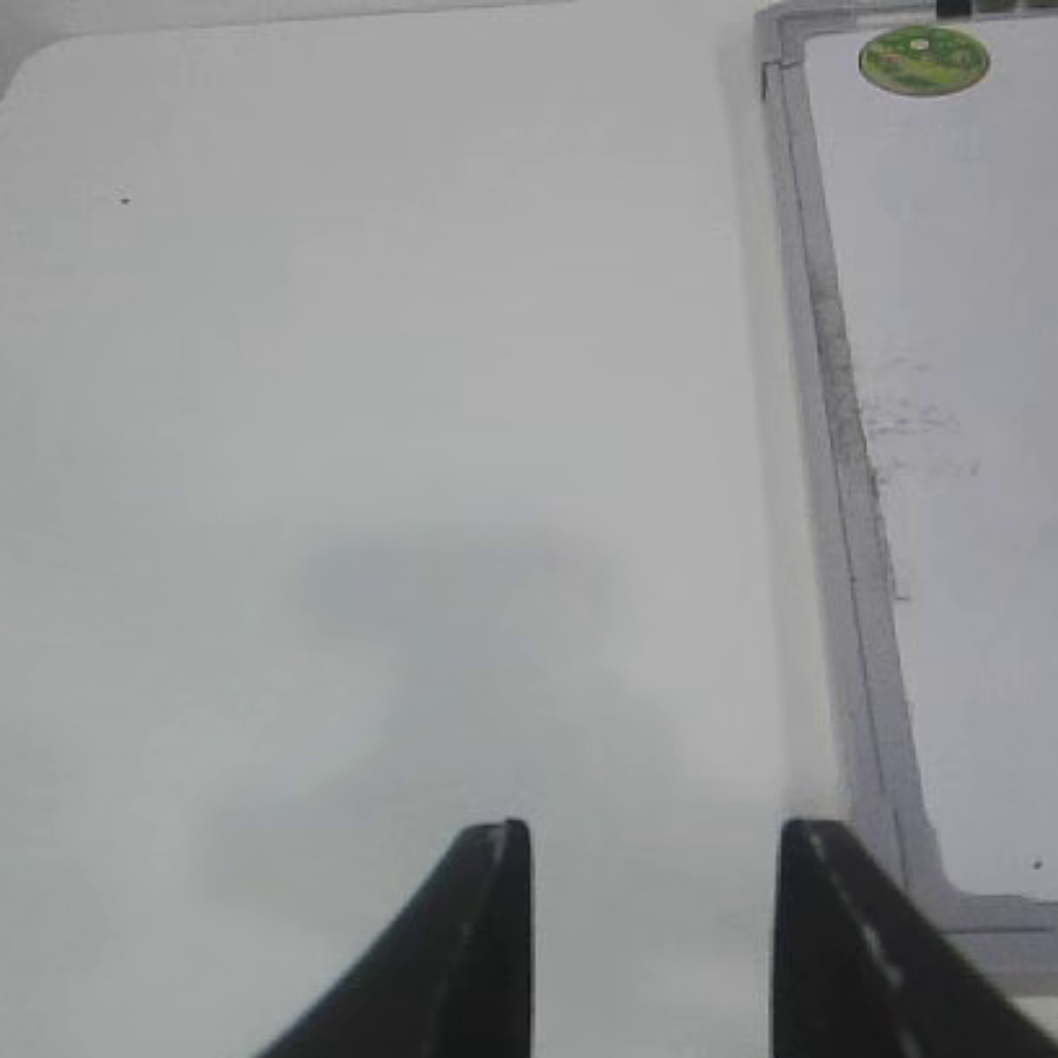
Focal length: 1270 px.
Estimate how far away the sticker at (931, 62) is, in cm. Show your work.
Physical size ≈ 5.5 cm
Edges: (860, 62), (989, 62)
Size in pixels = 989 − 860 = 129 px
Depth = focal length × physical size ÷ size in pixels = 1270 × 5.5 ÷ 129 = 54.1 cm
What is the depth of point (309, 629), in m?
0.398
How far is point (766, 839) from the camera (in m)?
0.342
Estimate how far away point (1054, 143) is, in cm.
51.3
